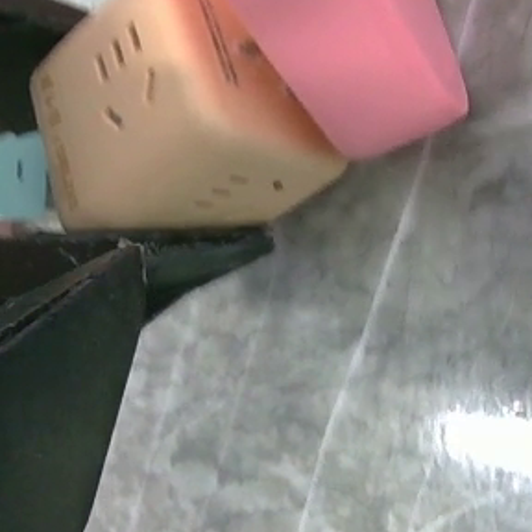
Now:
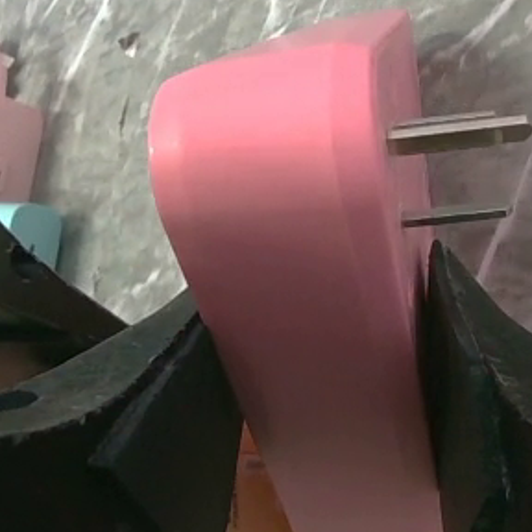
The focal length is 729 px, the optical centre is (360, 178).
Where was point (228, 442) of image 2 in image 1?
on the gripper
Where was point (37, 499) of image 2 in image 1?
on the gripper
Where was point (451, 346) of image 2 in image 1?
on the gripper
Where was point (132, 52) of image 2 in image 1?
out of view
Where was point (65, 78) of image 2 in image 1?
out of view
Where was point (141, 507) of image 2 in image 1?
on the gripper
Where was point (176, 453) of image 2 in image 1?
on the gripper
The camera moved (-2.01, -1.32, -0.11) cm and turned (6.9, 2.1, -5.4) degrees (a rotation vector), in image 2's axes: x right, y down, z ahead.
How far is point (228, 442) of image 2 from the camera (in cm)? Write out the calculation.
In image 1: it moves with the camera, so can't triangulate
Depth by eye ≈ 11.6 cm
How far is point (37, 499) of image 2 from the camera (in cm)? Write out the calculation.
In image 1: it moves with the camera, so can't triangulate
Depth by eye ≈ 5.5 cm
